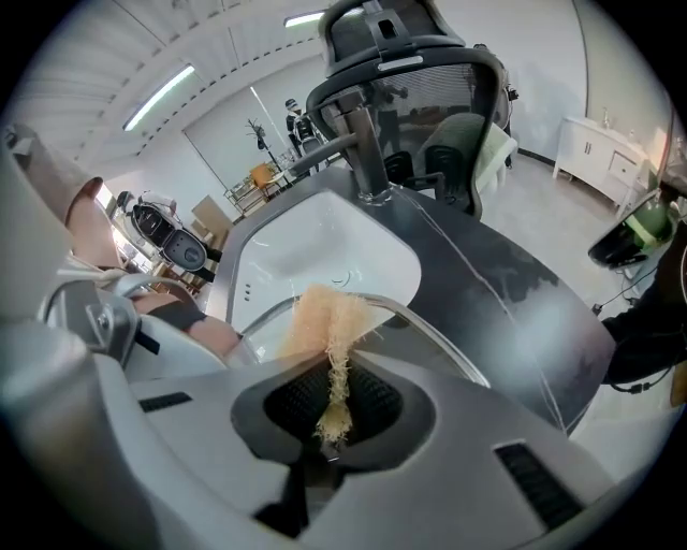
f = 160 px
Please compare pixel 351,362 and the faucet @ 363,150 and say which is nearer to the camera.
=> pixel 351,362
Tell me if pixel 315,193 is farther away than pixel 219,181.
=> no
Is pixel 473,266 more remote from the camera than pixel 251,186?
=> no
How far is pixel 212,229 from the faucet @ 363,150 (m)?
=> approx. 4.48 metres
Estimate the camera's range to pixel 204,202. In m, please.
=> approx. 2.91 metres
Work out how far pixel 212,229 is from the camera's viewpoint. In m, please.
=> approx. 3.24 metres
